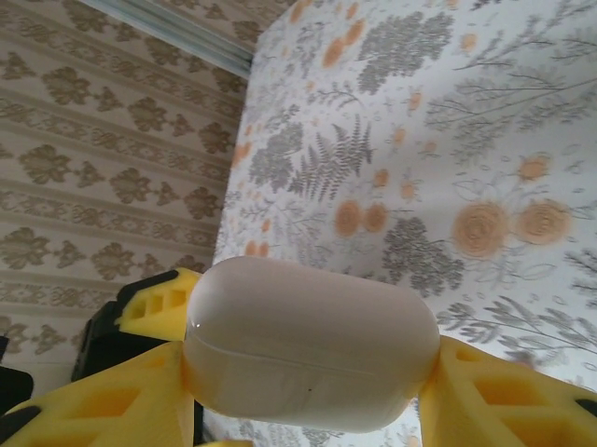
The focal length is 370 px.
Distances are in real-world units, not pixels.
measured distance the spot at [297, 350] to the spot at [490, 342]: 21.3cm
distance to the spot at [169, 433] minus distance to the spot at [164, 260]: -63.0cm
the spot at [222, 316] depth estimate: 7.5cm
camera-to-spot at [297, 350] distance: 7.7cm
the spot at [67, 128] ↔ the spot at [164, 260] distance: 28.4cm
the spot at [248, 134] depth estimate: 66.2cm
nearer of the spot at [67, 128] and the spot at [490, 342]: the spot at [490, 342]
